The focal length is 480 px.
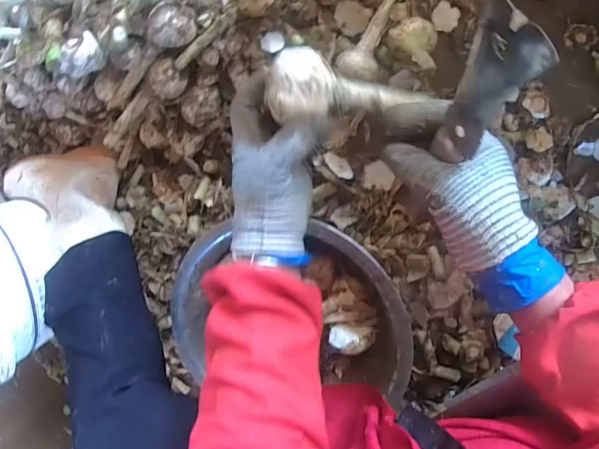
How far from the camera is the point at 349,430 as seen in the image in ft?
1.319

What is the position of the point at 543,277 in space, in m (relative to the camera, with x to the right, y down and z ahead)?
(0.161, 0.034, 0.284)

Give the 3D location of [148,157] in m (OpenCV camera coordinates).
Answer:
(-0.234, -0.104, 0.698)

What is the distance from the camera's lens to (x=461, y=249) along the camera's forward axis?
1.012ft

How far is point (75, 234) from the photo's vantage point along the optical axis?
24.99 inches

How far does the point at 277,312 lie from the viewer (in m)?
0.353

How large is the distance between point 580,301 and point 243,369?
0.239m

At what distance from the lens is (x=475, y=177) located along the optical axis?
29.3 cm

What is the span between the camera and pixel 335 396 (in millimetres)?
481

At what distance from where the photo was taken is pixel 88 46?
0.487m

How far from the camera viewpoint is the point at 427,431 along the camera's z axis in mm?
339

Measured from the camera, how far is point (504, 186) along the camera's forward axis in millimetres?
292

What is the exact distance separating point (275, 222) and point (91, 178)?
0.416 m

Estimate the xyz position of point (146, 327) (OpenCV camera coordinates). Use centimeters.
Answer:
(-20.2, 12.8, 58.7)
